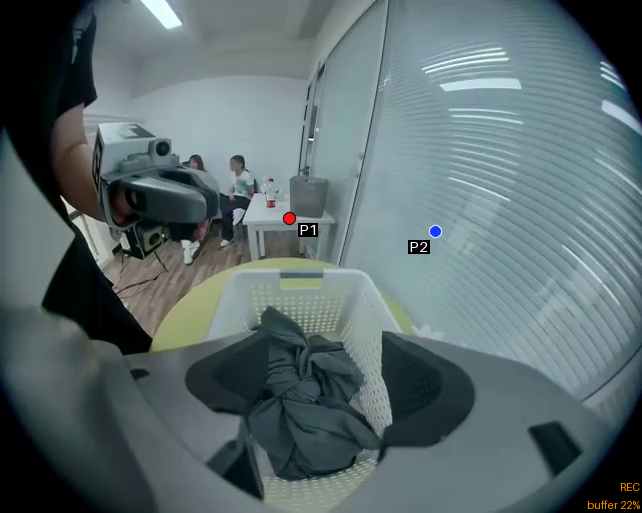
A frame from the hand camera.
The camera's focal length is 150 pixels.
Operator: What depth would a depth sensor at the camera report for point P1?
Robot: 93.3 cm
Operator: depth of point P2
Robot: 39.5 cm
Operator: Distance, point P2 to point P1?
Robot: 78.8 cm
